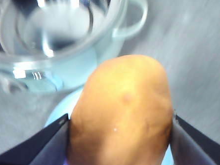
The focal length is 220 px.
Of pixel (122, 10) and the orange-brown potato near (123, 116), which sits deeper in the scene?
pixel (122, 10)

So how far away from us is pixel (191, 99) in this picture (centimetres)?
38.2

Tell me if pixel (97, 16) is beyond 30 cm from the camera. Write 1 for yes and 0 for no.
1

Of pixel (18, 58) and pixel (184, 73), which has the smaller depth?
pixel (18, 58)

